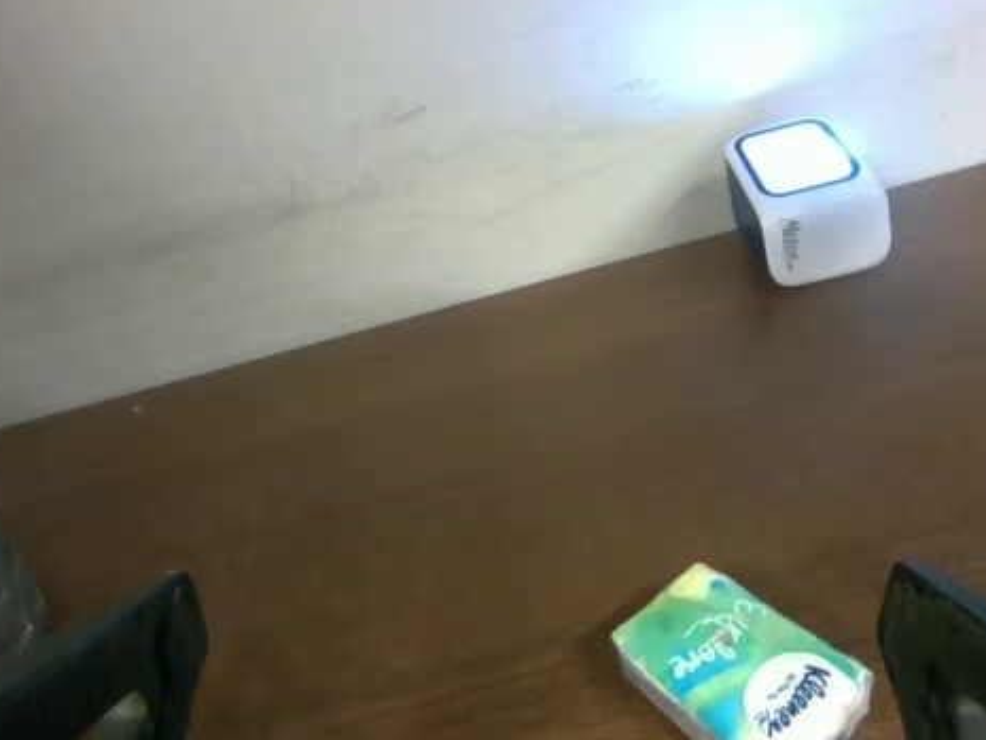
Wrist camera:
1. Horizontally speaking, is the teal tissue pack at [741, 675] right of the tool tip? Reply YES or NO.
YES
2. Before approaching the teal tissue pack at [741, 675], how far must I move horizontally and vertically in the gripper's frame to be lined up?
right 0.067 metres, down 0.126 metres
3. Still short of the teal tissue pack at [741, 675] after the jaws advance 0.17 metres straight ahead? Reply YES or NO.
NO
